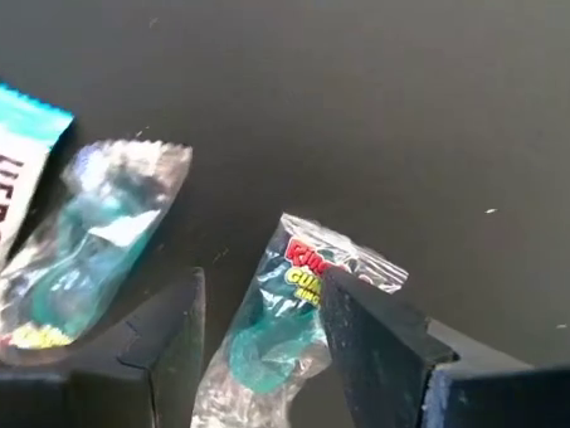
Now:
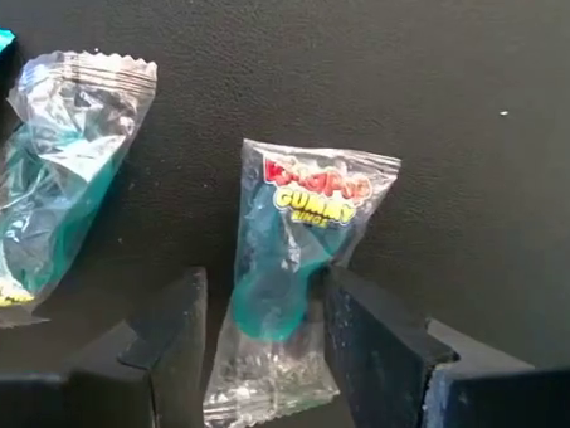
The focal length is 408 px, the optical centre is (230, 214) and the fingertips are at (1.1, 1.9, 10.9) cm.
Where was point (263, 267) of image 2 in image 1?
[266, 325]
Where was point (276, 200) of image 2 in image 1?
[287, 276]
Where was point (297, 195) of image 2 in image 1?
[305, 277]
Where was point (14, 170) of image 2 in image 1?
[63, 234]
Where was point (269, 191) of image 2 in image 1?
[285, 267]
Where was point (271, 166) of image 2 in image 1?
[293, 247]
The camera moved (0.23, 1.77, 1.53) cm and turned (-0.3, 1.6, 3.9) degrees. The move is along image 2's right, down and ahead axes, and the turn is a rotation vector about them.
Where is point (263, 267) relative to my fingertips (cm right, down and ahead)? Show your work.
In image 1: (266, 325)
Lens distortion: small
Without the rotation = (266, 325) rotated by (0.3, -1.6, -3.9) degrees = (262, 320)
Disparity in y = 320 − 267 = 53 px
Pixels from centre = 320 − 214 = 106 px
Depth = (focal length × move down − pixels from centre × move ahead) ÷ disparity = (408 × 1.77 − 106 × 1.53) ÷ 53 = (722.16 − 162.18) ÷ 53 = 559.98 ÷ 53 = 10.6 cm
Right of the camera = (x − centre x) × depth ÷ focal length = (263 − 230) × 10.6 ÷ 408 = 0.9 cm
Down from the camera = (y − centre y) × depth ÷ focal length = (267 − 214) × 10.6 ÷ 408 = 1.4 cm
From the fingertips = (right, down, depth) − fingertips = (0.9, 1.4, 10.6) − (1.1, 1.9, 10.9) = (-0.2, -0.5, -0.3) cm
Between the fingers? yes
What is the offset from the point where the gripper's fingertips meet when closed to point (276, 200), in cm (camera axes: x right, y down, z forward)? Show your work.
In image 1: (287, 276)
Lens distortion: small
Without the rotation = (287, 276) rotated by (0.3, -1.6, -3.9) degrees = (279, 270)
Disparity in y = 270 − 200 = 70 px
Pixels from centre = 270 − 214 = 56 px
Depth = (focal length × move down − pixels from centre × move ahead) ÷ disparity = (408 × 1.77 − 56 × 1.53) ÷ 70 = (722.16 − 85.68) ÷ 70 = 636.48 ÷ 70 = 9.1 cm
Right of the camera = (x − centre x) × depth ÷ focal length = (276 − 230) × 9.1 ÷ 408 = 1.0 cm
Down from the camera = (y − centre y) × depth ÷ focal length = (200 − 214) × 9.1 ÷ 408 = -0.3 cm
From the fingertips = (right, down, depth) − fingertips = (1.0, -0.3, 9.1) − (1.1, 1.9, 10.9) = (-0.1, -2.2, -1.8) cm
Between the fingers? no
